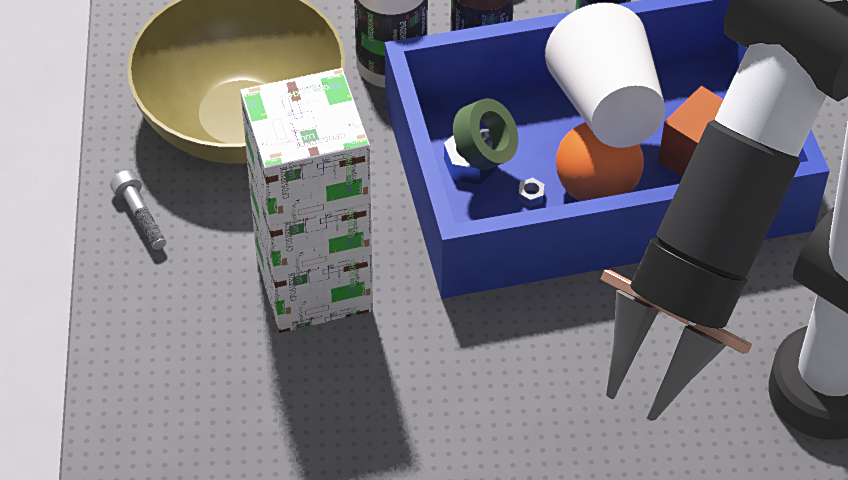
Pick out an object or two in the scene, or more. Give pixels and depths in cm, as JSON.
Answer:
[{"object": "nut", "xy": [533, 187], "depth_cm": 163.2}, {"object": "bolt", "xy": [129, 192], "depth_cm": 161.3}]

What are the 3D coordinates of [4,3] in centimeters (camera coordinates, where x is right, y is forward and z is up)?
(-60.4, 297.4, 34.1)

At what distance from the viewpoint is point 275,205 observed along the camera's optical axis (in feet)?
4.694

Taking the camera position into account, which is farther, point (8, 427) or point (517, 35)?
point (8, 427)

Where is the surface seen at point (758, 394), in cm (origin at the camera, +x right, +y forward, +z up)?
(24.7, 152.5, -11.4)

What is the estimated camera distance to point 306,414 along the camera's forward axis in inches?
59.52

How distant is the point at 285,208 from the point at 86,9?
5.283 feet

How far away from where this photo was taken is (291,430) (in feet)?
4.933

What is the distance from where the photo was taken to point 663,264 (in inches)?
43.18

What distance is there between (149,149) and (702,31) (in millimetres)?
460

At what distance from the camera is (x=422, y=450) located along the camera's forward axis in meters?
1.494

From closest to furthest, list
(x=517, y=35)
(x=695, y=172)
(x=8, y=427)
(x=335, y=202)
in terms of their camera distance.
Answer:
(x=695, y=172) → (x=335, y=202) → (x=517, y=35) → (x=8, y=427)

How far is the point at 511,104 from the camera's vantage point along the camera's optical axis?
1689 millimetres

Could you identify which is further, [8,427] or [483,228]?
[8,427]

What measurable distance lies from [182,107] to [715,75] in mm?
440

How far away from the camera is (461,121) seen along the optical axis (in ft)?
5.214

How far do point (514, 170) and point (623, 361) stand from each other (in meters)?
0.533

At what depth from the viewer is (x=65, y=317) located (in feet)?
8.680
